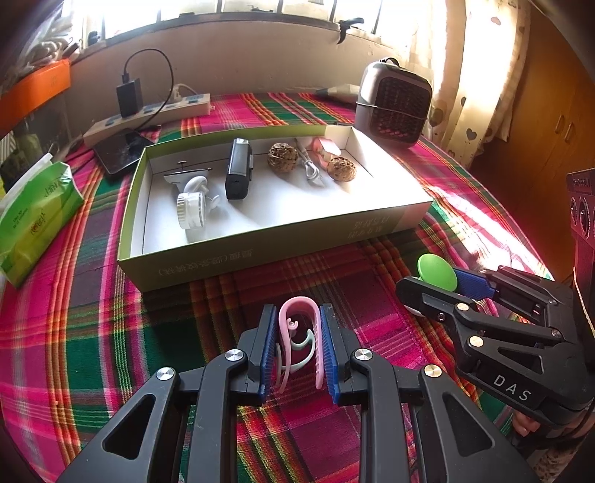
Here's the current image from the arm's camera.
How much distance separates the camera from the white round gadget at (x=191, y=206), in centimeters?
14.6 cm or so.
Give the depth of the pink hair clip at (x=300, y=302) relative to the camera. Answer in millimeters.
It's about 117 mm away.
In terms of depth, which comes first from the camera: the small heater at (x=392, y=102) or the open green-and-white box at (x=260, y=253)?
Going with the open green-and-white box.
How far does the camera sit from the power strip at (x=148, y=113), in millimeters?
It's roughly 277 mm from the lens.
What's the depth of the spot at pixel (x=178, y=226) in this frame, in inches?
6.5 in.
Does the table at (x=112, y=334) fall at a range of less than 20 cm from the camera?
yes
